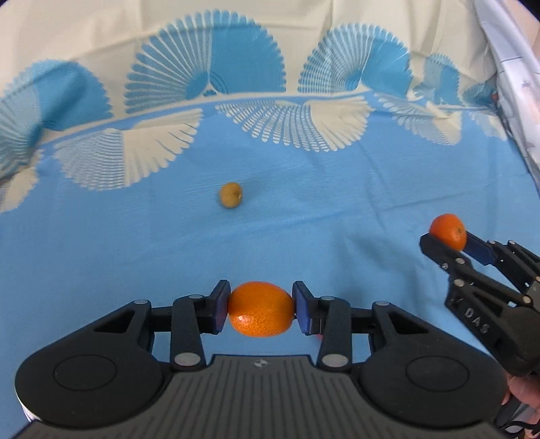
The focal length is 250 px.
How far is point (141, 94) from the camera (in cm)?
32.6
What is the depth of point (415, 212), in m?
0.302
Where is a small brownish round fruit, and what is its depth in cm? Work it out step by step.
Pixel: (230, 195)
Opposite edges: (227, 183), (235, 207)
Size in the image = √((235 − 227)² + (207 − 183)²) = 25 px
True size ≈ 2.9 cm
Distance = focal length × true size ÷ size in the image = 250 × 2.9 ÷ 25 = 29.0 cm
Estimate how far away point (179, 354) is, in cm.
6.3
